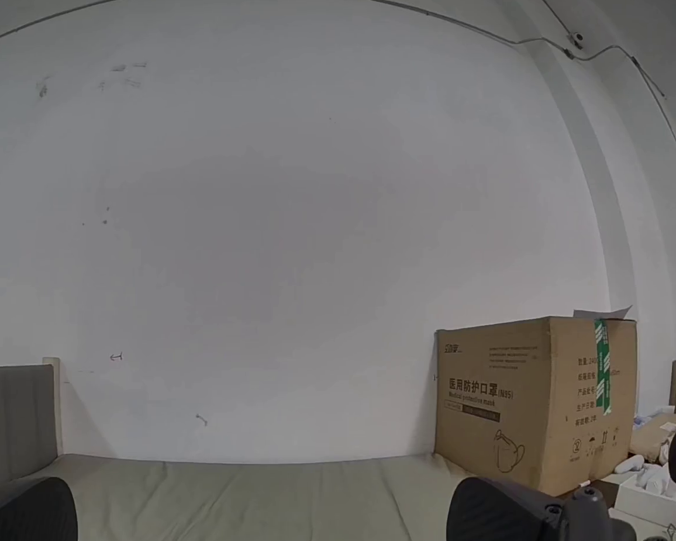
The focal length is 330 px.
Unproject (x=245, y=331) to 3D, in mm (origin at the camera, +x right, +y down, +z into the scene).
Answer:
(-329, 219, 1146)

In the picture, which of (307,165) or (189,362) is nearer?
(189,362)

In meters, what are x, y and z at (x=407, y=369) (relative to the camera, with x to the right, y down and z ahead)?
(0.286, 0.383, 1.277)

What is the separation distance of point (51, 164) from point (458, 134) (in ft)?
6.572

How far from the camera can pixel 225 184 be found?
126.4 cm

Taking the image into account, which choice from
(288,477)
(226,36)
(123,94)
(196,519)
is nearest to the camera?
(196,519)

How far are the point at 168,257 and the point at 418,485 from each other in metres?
1.171

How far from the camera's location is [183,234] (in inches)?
46.12

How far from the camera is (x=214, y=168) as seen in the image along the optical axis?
1271 mm

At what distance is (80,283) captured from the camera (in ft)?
3.331

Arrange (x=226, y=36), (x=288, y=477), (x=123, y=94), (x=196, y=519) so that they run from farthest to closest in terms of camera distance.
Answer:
(x=226, y=36), (x=123, y=94), (x=288, y=477), (x=196, y=519)

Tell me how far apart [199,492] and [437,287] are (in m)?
1.174

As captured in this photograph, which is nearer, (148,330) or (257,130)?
(148,330)

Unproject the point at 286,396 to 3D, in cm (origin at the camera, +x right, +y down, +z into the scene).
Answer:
(-17.7, 45.2, 112.8)

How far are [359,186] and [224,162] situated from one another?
57.3cm

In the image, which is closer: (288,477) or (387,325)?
(288,477)

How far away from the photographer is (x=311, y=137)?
4.661 feet

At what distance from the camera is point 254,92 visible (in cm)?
141.9

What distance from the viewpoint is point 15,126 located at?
107.1 cm

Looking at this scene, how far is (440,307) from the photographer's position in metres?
1.378

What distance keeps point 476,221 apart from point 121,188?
5.201ft

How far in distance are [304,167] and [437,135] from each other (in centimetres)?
74.4

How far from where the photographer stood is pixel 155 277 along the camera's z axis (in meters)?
1.103
